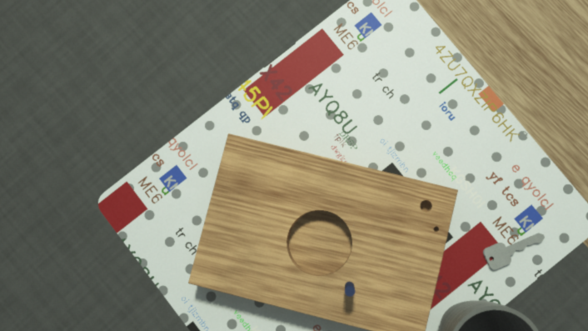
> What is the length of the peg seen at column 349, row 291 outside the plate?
About 26 mm.
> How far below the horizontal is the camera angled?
About 80°.
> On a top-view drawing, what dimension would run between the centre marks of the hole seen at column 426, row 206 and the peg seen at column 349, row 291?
About 85 mm.
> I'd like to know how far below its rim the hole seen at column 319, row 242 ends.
About 14 mm.
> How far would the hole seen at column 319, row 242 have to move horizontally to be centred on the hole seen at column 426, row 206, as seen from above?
About 87 mm.
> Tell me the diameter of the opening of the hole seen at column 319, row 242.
About 51 mm.
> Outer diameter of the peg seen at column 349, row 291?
About 7 mm.
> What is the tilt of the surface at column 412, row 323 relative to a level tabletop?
About 0°.
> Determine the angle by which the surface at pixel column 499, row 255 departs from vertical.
About 90°.
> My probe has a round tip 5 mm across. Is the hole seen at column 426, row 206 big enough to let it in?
Yep.
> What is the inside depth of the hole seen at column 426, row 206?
About 10 mm.
